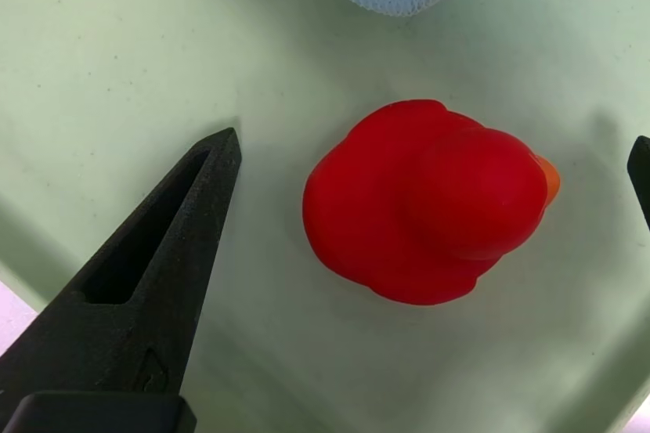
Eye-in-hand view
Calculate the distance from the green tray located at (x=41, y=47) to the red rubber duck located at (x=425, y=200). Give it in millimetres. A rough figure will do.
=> About 101 mm.
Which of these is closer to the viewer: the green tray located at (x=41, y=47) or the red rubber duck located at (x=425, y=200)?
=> It's the red rubber duck.
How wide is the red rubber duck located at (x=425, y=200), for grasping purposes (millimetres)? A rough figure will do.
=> Approximately 45 mm.
